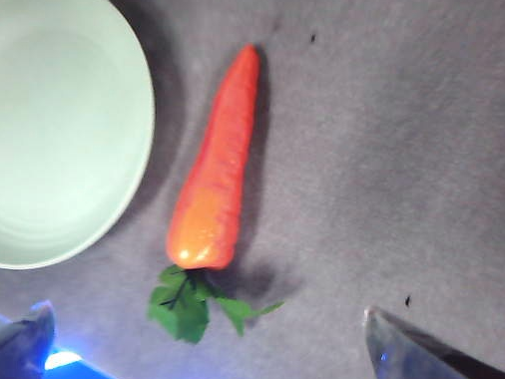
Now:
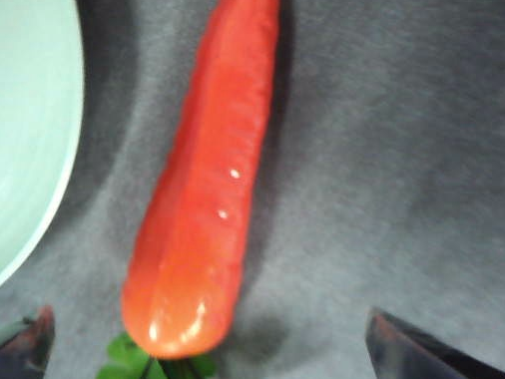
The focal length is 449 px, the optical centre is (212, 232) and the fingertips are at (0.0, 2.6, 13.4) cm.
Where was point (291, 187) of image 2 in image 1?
[273, 178]
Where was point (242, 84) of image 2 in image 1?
[233, 114]
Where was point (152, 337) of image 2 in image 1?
[182, 257]
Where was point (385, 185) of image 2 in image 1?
[329, 173]
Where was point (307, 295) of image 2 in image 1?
[286, 247]
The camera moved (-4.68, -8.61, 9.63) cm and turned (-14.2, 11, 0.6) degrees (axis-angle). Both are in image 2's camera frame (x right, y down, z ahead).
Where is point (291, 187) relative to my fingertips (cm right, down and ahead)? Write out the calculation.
In image 1: (273, 178)
Lens distortion: small
Corrected for the turn = (273, 178) rotated by (14.2, -11, -0.6) degrees = (186, 59)
Disparity in y = 59 - 187 = -128 px
Pixels from centre = 59 - 232 = -173 px
Depth = (focal length * move down - pixels from centre * move ahead) / disparity = (449 * (-8.61) - (-173) * 9.63) / (-128) = (-3865.89 - (-1665.99)) / (-128) = -2199.9 / (-128) = 17.2 cm
Right of the camera = (x - centre x) * depth / focal length = (291 - 212) * 17.2 / 449 = 3.0 cm
Down from the camera = (y - centre y) * depth / focal length = (187 - 232) * 17.2 / 449 = -1.7 cm
Offset = (right, down, depth) - fingertips = (3.0, -1.7, 17.2) - (0.0, 2.6, 13.4) = (3.0, -4.3, 3.8) cm
Between the fingers? no
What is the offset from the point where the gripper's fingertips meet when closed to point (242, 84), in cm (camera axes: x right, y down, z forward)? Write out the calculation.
In image 1: (233, 114)
Lens distortion: small
Corrected for the turn = (233, 114) rotated by (14.2, -11, -0.6) degrees = (141, -18)
Disparity in y = -18 - 84 = -102 px
Pixels from centre = -18 - 232 = -250 px
Depth = (focal length * move down - pixels from centre * move ahead) / disparity = (449 * (-8.61) - (-250) * 9.63) / (-102) = (-3865.89 - (-2407.5)) / (-102) = -1458.39 / (-102) = 14.3 cm
Right of the camera = (x - centre x) * depth / focal length = (242 - 212) * 14.3 / 449 = 1.0 cm
Down from the camera = (y - centre y) * depth / focal length = (84 - 232) * 14.3 / 449 = -4.7 cm
Offset = (right, down, depth) - fingertips = (1.0, -4.7, 14.3) - (0.0, 2.6, 13.4) = (1.0, -7.3, 0.9) cm
Between the fingers? no
